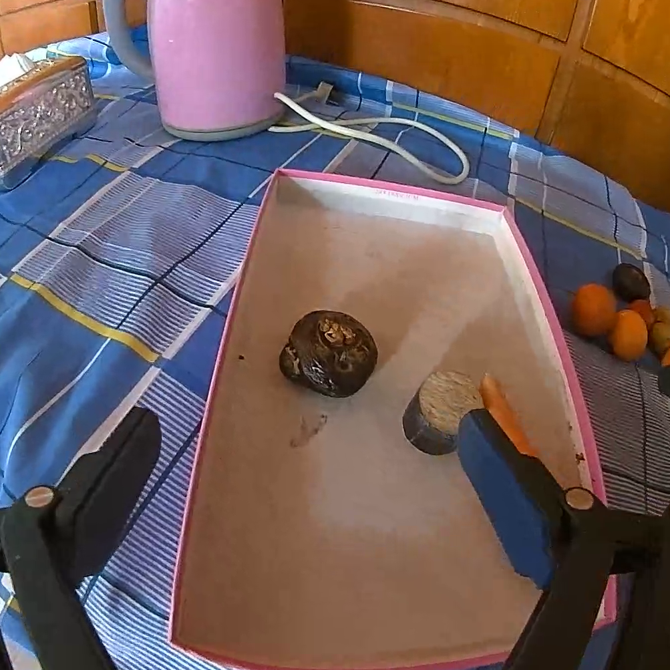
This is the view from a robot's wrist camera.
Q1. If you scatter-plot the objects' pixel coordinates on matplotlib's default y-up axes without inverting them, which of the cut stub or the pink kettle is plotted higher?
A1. the cut stub

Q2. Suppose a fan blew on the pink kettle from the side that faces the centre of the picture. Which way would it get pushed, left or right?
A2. left

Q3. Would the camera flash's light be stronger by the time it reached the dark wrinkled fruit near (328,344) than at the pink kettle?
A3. yes

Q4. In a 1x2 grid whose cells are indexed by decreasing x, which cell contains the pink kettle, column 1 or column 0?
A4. column 1

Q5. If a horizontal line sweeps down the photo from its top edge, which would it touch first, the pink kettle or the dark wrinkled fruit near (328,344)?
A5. the pink kettle

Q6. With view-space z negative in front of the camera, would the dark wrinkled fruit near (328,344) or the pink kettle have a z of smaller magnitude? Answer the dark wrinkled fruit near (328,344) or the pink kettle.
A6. the dark wrinkled fruit

